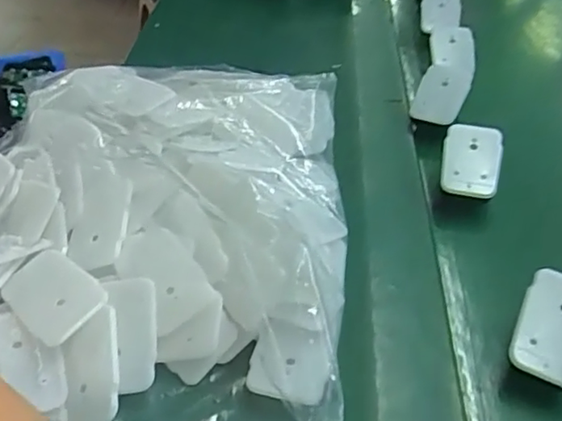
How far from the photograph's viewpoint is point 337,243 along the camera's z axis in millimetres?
405

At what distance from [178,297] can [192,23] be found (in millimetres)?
627

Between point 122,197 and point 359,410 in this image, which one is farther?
point 122,197

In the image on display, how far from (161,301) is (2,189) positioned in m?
0.131

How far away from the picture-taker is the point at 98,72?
0.490m

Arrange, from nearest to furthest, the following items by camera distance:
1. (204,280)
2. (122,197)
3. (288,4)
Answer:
(204,280)
(122,197)
(288,4)

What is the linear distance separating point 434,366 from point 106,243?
0.711 ft

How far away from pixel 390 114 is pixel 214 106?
176 millimetres

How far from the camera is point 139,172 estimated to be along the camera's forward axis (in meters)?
0.410

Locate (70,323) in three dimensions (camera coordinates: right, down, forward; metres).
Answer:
(-0.118, 0.064, 0.337)

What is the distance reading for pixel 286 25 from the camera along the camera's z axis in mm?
847

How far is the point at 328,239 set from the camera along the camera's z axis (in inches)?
15.77

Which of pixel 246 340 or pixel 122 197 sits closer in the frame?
pixel 246 340

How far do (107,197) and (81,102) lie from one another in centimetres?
11.3

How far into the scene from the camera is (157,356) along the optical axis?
34.4cm

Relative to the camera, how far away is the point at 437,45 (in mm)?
586

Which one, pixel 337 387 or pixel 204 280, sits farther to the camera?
pixel 204 280

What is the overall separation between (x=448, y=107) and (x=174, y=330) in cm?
32.3

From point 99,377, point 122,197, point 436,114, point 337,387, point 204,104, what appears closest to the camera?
point 337,387

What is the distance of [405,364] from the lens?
359 millimetres

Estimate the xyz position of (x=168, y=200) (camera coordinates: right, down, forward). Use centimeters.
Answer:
(-7.4, -0.7, 39.3)

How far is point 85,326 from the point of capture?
13.40 inches

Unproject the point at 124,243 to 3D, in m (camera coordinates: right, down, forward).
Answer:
(-0.099, 0.021, 0.379)
